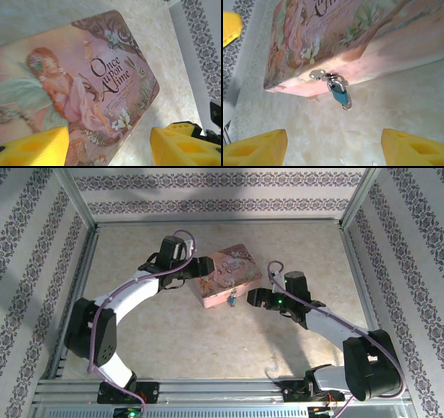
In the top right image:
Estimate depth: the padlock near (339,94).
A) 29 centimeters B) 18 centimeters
B
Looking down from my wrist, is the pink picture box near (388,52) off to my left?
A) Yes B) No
B
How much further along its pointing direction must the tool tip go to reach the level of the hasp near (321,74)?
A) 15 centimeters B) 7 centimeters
B
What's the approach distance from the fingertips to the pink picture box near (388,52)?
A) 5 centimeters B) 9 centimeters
A
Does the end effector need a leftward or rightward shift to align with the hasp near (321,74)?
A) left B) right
A
